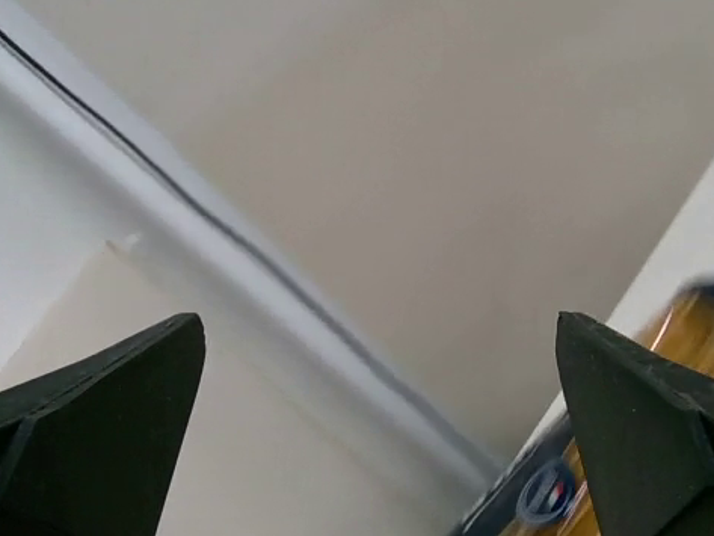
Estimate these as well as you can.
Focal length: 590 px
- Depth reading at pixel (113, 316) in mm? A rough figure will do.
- 507 mm.
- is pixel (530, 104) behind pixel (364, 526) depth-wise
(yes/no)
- No.
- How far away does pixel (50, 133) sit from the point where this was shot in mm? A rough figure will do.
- 547 mm.
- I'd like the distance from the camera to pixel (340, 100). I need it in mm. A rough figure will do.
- 494 mm.
